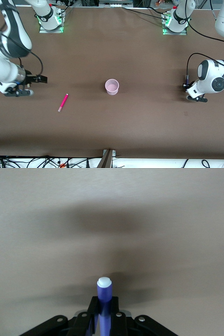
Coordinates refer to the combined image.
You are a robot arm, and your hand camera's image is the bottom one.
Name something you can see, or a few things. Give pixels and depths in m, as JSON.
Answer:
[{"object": "purple pen", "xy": [104, 297], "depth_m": 0.141}]

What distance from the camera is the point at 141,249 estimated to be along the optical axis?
13.8 centimetres

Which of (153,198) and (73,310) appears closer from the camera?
(153,198)

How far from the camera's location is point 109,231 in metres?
0.130

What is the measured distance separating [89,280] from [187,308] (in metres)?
0.128

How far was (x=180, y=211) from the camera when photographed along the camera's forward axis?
0.124 meters

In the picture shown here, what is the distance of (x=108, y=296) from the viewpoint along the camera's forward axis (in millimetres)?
142

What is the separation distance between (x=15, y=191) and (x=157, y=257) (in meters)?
0.146

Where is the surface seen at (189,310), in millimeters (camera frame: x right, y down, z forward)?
(97, 73, 171)

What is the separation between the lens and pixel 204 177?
0.116 metres

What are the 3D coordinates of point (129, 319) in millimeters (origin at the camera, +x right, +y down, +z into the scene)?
(14, 59, 120)

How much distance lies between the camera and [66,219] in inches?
4.92

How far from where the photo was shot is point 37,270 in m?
0.145

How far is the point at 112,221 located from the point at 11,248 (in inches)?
4.13

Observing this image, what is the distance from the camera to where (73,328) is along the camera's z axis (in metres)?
0.092

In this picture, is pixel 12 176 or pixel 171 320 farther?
pixel 171 320

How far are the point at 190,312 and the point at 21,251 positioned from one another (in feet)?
0.690

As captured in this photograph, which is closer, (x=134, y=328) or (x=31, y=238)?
(x=134, y=328)
